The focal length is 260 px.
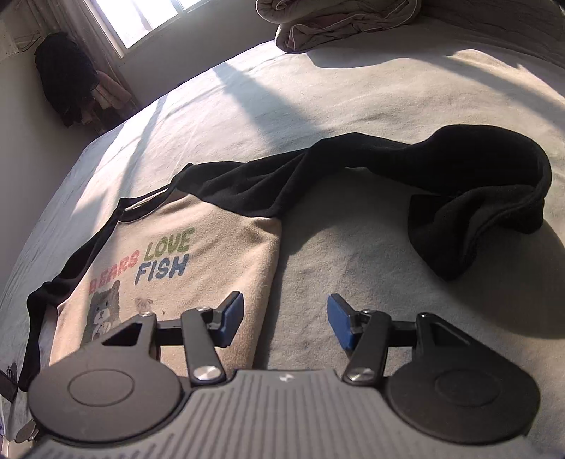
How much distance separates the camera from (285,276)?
0.656 ft

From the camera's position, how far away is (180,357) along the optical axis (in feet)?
0.577

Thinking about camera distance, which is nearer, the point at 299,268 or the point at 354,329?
the point at 354,329

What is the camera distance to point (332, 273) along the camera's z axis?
186 mm

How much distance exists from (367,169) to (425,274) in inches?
4.65

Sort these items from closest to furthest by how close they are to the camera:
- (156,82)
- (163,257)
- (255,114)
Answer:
(163,257)
(255,114)
(156,82)

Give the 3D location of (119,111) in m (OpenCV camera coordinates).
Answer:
(-1.528, -1.145, 1.909)

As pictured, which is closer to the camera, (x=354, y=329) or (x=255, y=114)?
(x=354, y=329)

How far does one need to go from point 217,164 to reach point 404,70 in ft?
1.087

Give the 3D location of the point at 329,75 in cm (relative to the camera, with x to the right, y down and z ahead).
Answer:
(8.4, -29.5, 42.0)

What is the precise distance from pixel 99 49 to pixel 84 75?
1.111 feet

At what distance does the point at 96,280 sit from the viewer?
0.308 m

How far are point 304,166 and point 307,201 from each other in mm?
32

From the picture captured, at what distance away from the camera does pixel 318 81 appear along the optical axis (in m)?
0.420

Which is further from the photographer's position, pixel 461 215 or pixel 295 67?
pixel 295 67

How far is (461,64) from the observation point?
288 mm

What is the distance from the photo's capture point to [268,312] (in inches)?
7.30

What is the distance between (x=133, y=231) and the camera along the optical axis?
343mm

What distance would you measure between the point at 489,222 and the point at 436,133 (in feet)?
0.259

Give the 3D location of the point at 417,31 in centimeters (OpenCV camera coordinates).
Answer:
(33.9, -51.3, 45.0)

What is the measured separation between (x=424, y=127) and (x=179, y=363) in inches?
12.87

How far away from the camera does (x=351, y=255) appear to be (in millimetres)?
189

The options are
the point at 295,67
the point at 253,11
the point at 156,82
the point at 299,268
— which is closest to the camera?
the point at 299,268
